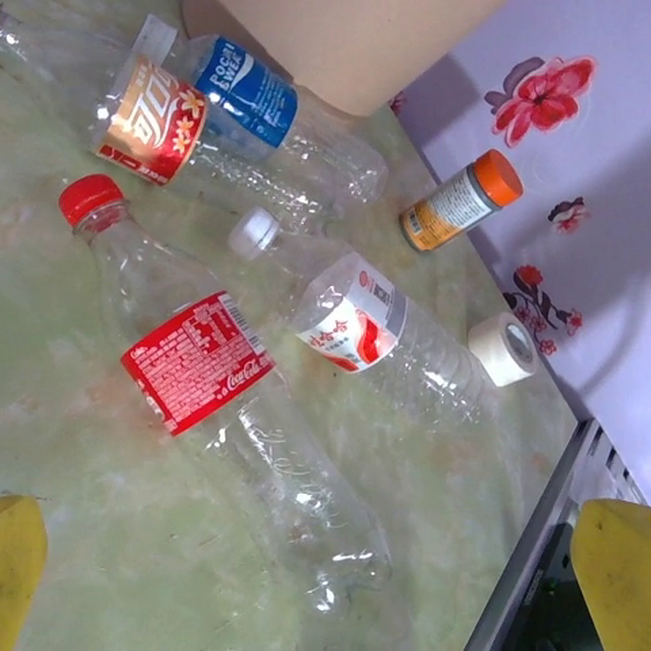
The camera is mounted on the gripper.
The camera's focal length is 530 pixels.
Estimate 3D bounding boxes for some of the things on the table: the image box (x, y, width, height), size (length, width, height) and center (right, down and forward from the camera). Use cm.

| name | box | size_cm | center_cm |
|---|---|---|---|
| clear plastic bottle | [60, 175, 331, 439] | [23.7, 4.5, 6.2] | [-5.9, 3.6, 25.8] |

